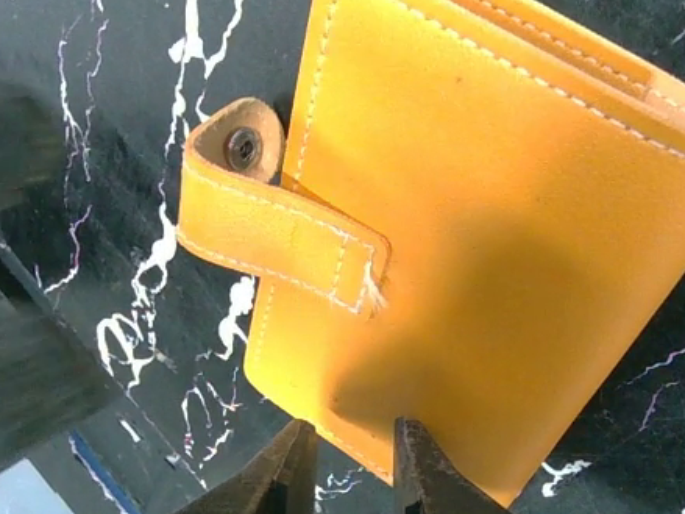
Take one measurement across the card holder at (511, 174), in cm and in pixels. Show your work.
Physical size ≈ 7.3 cm
Opposite edges: (295, 102), (624, 349)
Apparent size = sqrt((624 - 295)^2 + (349 - 102)^2) = 411 px
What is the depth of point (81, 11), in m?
0.19
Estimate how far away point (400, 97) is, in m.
0.11
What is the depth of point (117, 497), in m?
0.31
